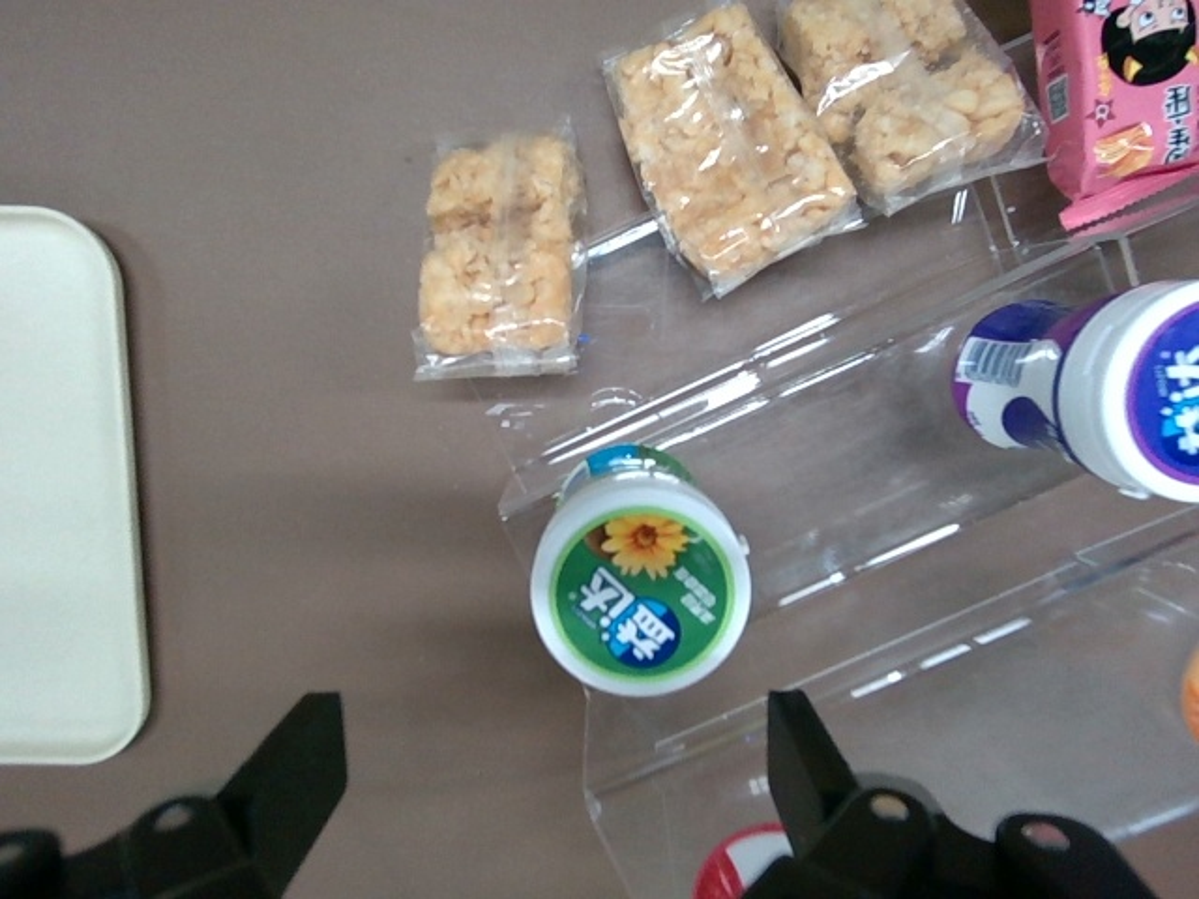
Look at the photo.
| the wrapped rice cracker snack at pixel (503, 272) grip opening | 6.3 cm |
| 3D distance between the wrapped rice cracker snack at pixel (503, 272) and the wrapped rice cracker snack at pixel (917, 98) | 17.4 cm |
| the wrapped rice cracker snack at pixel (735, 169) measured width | 7.1 cm |
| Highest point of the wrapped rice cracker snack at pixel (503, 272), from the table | 6.0 cm |
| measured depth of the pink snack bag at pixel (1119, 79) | 25.9 cm |
